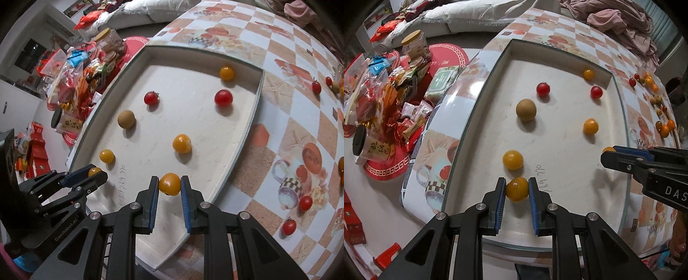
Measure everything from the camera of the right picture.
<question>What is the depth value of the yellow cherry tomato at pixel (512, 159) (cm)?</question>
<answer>13.2 cm</answer>
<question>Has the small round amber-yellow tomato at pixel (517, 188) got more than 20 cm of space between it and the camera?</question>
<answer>no</answer>
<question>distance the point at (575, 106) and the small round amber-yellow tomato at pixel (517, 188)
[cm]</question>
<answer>15.0 cm</answer>
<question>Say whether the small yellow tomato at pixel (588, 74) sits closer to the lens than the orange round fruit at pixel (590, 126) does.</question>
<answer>no</answer>
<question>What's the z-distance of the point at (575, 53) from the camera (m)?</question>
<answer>0.236 m</answer>
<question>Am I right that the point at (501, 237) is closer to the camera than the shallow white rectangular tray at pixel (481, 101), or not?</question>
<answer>yes</answer>
